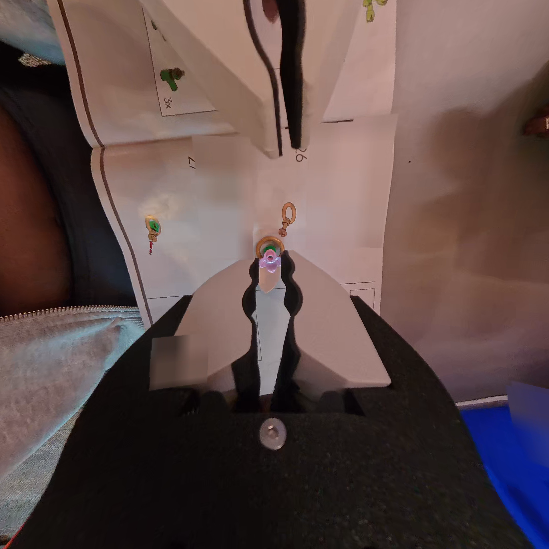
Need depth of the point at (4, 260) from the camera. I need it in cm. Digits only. 15.2
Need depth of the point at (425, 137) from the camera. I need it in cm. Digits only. 13.5
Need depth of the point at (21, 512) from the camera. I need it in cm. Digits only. 133.8
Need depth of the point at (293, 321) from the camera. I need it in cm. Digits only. 8.2
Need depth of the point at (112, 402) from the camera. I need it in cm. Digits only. 5.8
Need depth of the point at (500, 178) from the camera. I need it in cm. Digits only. 14.1
